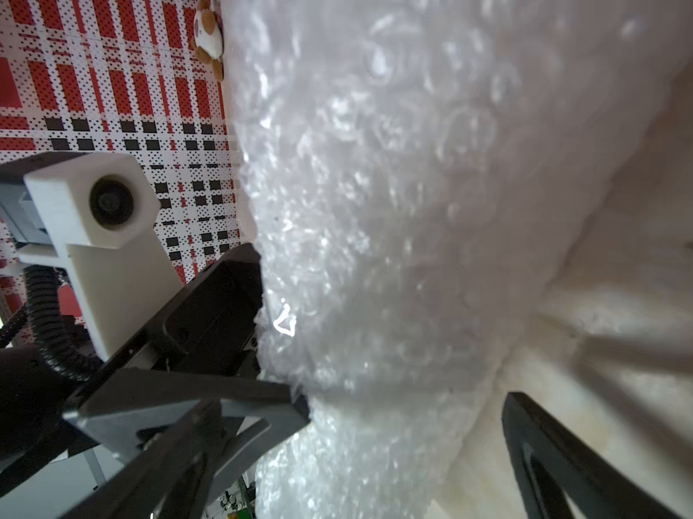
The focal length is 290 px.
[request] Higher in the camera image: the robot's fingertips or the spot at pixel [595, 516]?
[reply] the robot's fingertips
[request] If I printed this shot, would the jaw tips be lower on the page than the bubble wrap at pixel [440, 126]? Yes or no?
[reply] yes
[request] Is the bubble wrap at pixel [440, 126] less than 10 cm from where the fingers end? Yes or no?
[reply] yes
